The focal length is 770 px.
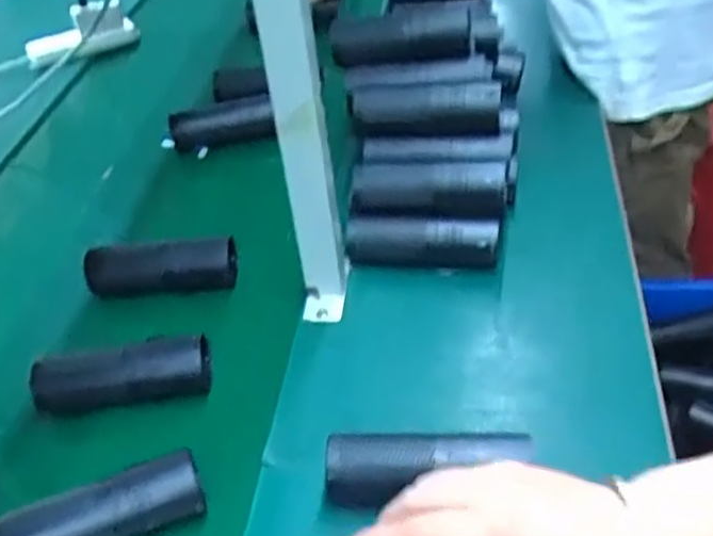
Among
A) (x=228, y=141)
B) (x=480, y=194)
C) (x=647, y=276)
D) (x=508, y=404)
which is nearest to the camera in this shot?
(x=508, y=404)

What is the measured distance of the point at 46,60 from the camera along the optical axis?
1.398 metres

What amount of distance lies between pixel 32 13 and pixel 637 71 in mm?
1084

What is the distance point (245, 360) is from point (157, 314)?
116mm

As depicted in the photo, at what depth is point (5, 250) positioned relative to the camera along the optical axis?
3.364 feet

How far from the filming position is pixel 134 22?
140.2cm

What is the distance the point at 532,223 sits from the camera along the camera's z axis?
3.385 feet

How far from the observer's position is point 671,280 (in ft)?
4.420

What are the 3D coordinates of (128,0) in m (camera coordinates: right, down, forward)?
(-0.403, -0.473, 1.367)

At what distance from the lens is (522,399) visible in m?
0.720

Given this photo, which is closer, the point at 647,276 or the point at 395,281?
the point at 395,281

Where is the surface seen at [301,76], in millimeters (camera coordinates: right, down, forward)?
(-47, -162, 653)

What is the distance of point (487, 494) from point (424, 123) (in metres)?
0.610

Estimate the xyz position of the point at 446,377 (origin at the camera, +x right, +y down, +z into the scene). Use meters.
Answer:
(0.087, 0.106, 0.748)

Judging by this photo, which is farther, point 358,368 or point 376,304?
point 376,304

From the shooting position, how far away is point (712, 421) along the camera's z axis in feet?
3.801

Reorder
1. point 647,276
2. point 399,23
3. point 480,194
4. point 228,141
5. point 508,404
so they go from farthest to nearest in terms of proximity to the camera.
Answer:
point 647,276 > point 228,141 > point 399,23 > point 480,194 > point 508,404

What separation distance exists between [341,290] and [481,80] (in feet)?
0.985

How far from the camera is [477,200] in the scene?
0.827 m

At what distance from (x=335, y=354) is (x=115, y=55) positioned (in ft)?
3.190

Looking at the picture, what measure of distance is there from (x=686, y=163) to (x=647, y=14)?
0.233m

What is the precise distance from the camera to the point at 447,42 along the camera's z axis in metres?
0.938

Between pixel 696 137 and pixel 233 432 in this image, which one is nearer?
pixel 233 432
